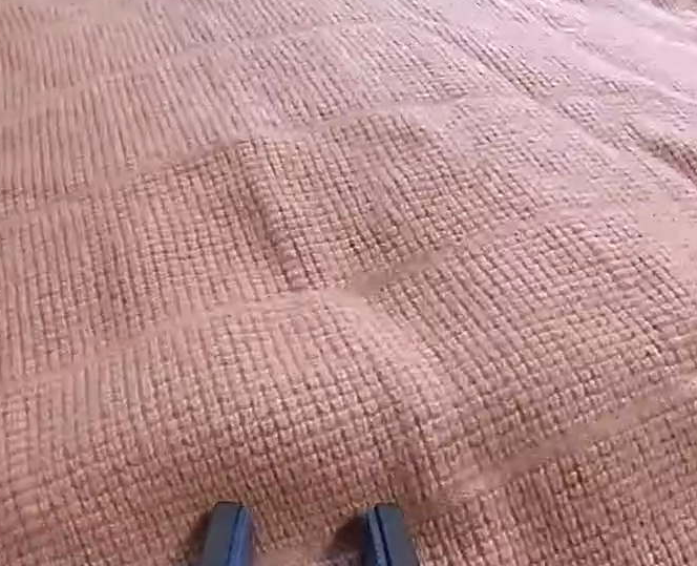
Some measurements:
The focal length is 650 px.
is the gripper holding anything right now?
No, there's nothing visible between the two fingers.
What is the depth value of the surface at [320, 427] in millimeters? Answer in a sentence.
In camera coordinates, the surface at [320, 427] has a depth of 123 mm.
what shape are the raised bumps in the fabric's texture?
They're small and roughly rectangular, lined up in rows.
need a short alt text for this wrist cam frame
Two dark gripper fingers over a rumpled pink textured fabric.
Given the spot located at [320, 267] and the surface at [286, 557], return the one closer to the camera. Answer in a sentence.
In the depth comparison of the spot located at [320, 267] and the surface at [286, 557], the closer one is the surface at [286, 557].
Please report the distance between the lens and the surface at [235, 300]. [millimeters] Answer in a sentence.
The surface at [235, 300] has a depth from the camera of 151 mm.
